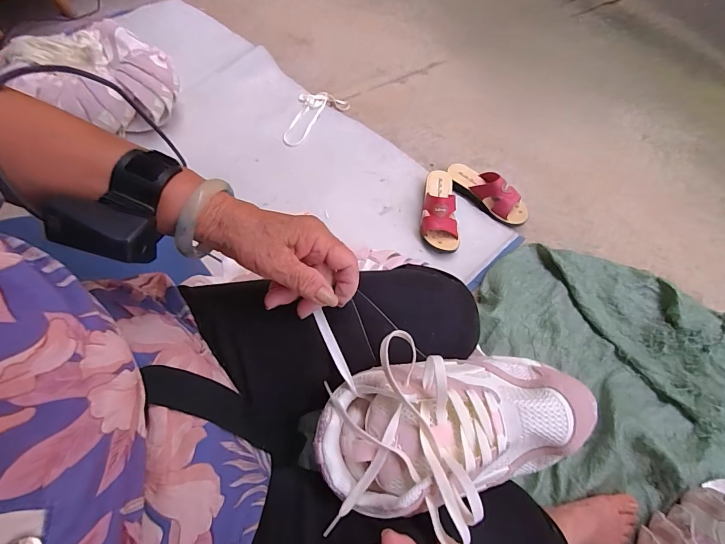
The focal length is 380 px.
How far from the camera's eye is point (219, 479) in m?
0.270

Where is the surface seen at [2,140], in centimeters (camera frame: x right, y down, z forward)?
(-23.9, -8.7, 25.0)

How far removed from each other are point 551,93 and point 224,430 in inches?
52.66

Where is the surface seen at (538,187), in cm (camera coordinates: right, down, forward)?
(46.0, -22.1, 98.6)

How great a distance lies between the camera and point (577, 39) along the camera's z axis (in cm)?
135.8

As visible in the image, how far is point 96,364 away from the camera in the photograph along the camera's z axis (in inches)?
7.55

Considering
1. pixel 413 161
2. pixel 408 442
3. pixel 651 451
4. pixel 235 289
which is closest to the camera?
pixel 408 442

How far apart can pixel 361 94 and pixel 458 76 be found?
1.094 feet

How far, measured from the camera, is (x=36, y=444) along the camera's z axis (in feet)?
0.521

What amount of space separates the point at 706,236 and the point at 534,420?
3.235ft

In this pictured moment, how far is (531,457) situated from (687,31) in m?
1.801

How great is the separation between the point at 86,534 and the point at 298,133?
1.031 metres

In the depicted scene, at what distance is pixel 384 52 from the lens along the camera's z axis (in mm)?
1249

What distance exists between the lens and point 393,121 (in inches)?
43.26

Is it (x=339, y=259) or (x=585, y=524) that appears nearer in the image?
(x=339, y=259)

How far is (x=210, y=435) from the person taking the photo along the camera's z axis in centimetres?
27.5

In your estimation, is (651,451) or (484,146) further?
(484,146)

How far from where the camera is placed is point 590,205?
3.157 feet

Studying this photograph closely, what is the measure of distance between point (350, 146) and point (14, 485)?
1009 millimetres

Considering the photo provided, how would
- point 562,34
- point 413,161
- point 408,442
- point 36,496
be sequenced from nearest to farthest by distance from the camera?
1. point 36,496
2. point 408,442
3. point 413,161
4. point 562,34

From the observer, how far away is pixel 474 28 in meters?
1.402

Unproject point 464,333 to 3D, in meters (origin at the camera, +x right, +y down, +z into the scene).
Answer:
(0.093, 0.056, 0.343)

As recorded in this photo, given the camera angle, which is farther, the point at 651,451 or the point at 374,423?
the point at 651,451
